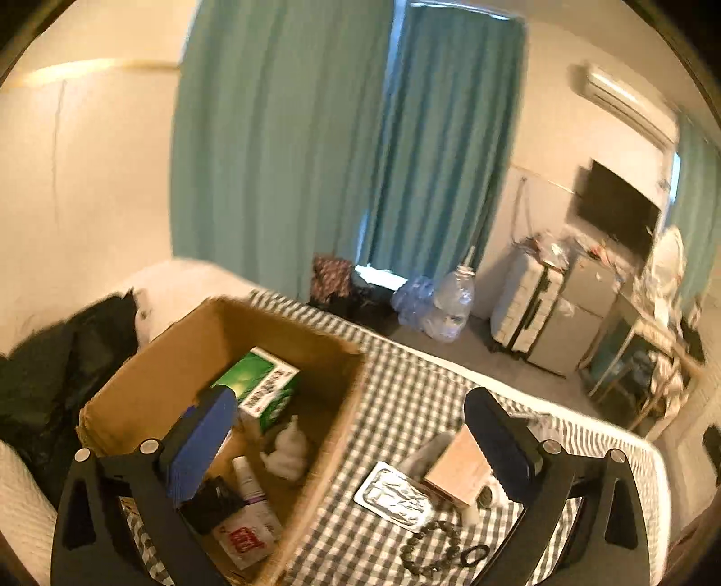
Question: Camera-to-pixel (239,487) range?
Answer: 0.25 metres

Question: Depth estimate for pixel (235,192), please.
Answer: 0.80 metres

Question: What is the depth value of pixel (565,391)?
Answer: 1.28 metres

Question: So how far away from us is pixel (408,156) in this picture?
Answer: 1.66 metres

